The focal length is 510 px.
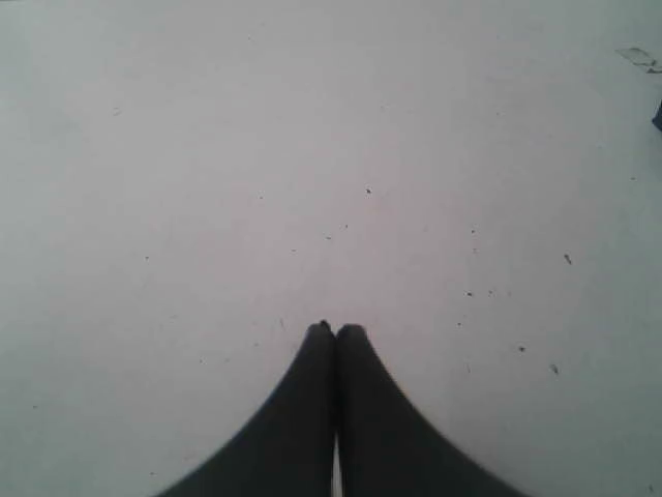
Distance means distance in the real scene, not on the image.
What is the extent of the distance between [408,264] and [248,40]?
0.345 m

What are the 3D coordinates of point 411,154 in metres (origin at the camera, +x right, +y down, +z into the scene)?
(0.063, -0.054, 0.392)

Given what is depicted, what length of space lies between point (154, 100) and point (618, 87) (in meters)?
0.406

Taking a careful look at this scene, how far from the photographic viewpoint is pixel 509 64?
0.475 m

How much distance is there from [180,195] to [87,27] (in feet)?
1.086

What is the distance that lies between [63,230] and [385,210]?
0.222 m

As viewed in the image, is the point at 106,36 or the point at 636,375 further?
the point at 106,36

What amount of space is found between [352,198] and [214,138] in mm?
139

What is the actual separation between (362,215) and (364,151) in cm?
7.3

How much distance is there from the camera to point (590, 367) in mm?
255

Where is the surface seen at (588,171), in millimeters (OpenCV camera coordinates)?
(183, -38, 363)

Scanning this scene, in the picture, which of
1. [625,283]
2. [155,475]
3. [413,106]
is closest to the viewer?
[155,475]

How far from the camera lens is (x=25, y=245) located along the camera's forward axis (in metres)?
0.346

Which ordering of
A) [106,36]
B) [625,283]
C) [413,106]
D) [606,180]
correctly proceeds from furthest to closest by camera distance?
1. [106,36]
2. [413,106]
3. [606,180]
4. [625,283]

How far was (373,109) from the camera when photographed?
1.441 ft

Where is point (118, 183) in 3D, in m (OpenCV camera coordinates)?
(-0.159, -0.032, 0.387)

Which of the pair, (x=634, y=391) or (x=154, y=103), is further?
(x=154, y=103)

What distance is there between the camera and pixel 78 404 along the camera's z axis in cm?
25.7

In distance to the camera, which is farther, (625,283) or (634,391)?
(625,283)

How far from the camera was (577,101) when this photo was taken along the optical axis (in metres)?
0.426

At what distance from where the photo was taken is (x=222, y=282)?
0.310m

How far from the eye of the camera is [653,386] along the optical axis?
0.246 metres

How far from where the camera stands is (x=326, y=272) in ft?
1.017
